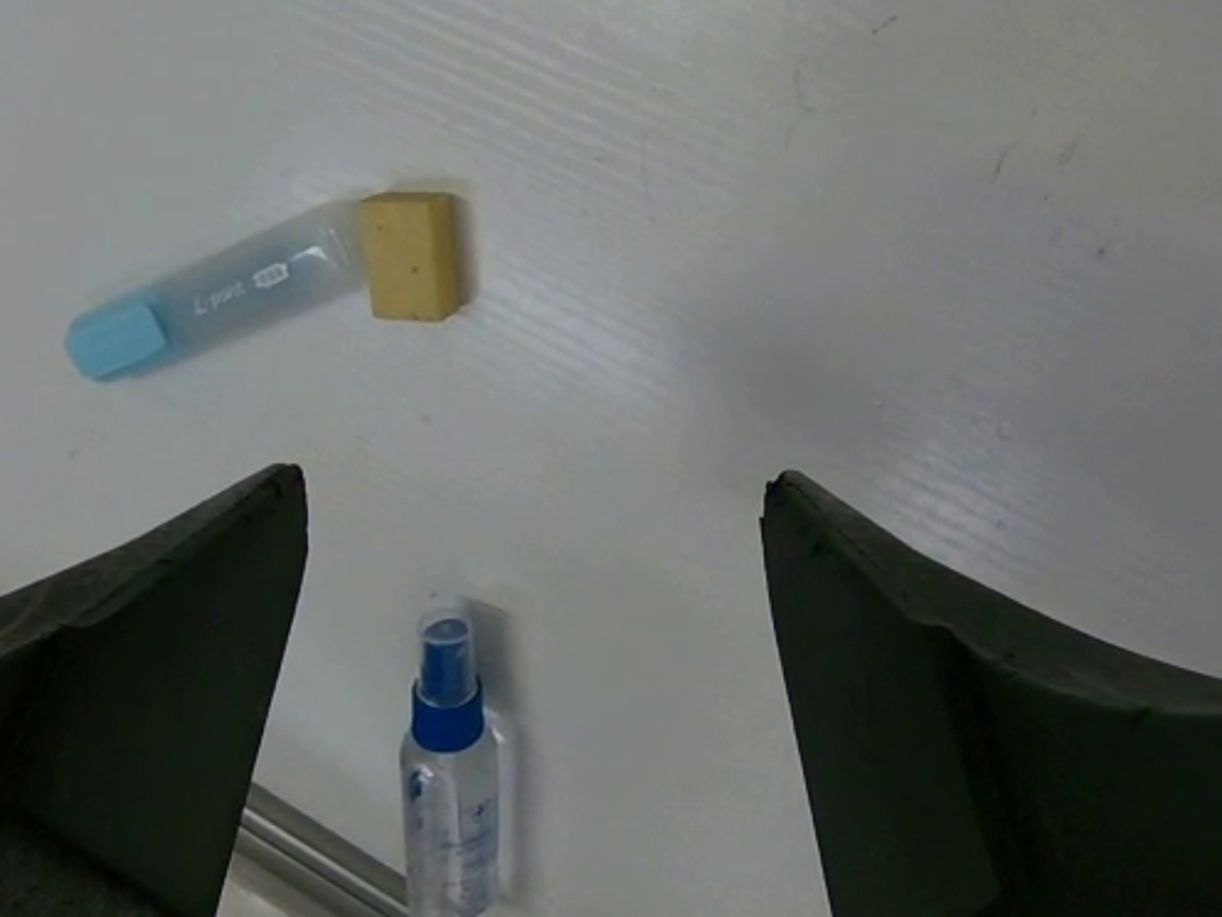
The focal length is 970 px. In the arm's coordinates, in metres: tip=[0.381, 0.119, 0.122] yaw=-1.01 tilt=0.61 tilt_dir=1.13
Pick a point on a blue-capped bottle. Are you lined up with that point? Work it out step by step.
Blue-capped bottle: at (452, 787)
Going straight down, the gripper lands at: (695, 300)
Error right in the picture ≈ -0.065 m
Error up in the picture ≈ -0.161 m
Picture right, in the arm's axes = (cos(yaw), sin(yaw)) = (cos(-1.01), sin(-1.01)) = (0.532, -0.847)
Picture up, in the arm's axes = (-sin(yaw), cos(yaw)) = (0.847, 0.532)
Move = error right × picture right + error up × picture up = -0.065 × (0.532, -0.847) + (-0.161) × (0.847, 0.532) = (-0.171, -0.031) m
New position = tip + move = (0.381, 0.119) + (-0.171, -0.031) = (0.210, 0.088) m
Length of the move = √((-0.171)² + (-0.031)²) = 0.174 m
Lined up (within 0.02 m)? 0.174 ≥ 0.02, so no
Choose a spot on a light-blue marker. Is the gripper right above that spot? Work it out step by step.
Light-blue marker: at (215, 299)
Going straight down, the gripper lands at: (695, 300)
Error right in the picture ≈ -0.138 m
Error up in the picture ≈ -0.011 m
Picture right, in the arm's axes = (cos(yaw), sin(yaw)) = (cos(-1.01), sin(-1.01)) = (0.532, -0.847)
Picture up, in the arm's axes = (-sin(yaw), cos(yaw)) = (0.847, 0.532)
Move = error right × picture right + error up × picture up = -0.138 × (0.532, -0.847) + (-0.011) × (0.847, 0.532) = (-0.083, 0.111) m
New position = tip + move = (0.381, 0.119) + (-0.083, 0.111) = (0.298, 0.230) m
Length of the move = √((-0.083)² + 0.111²) = 0.139 m
Lined up (within 0.02 m)? 0.139 ≥ 0.02, so no
